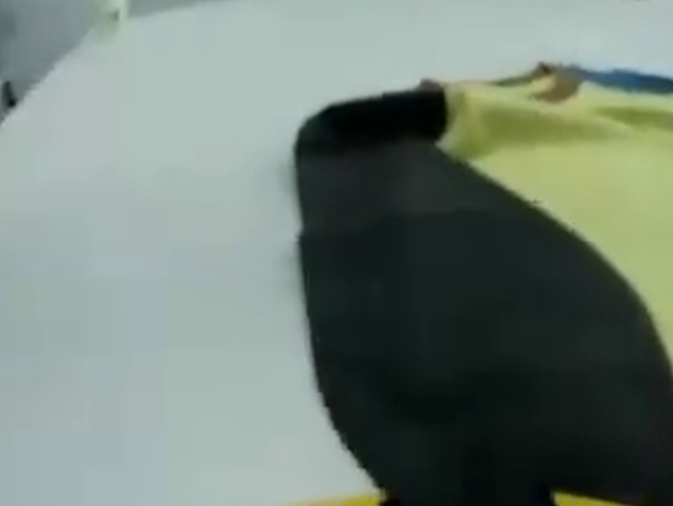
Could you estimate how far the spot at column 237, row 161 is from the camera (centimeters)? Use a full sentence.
Relative to the camera, the spot at column 237, row 161 sits at a depth of 29.5 cm.
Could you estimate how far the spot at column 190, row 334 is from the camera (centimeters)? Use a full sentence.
Relative to the camera, the spot at column 190, row 334 sits at a depth of 18.6 cm.
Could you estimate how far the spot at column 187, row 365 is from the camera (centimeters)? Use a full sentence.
Relative to the camera, the spot at column 187, row 365 sits at a depth of 17.5 cm.
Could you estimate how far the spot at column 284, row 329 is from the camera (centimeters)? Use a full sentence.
Relative to the camera, the spot at column 284, row 329 sits at a depth of 18.3 cm.
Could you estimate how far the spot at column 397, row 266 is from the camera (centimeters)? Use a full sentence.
Relative to the camera, the spot at column 397, row 266 sits at a depth of 18.5 cm.
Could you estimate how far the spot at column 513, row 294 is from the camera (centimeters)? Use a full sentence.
Relative to the camera, the spot at column 513, row 294 sits at a depth of 16.2 cm.
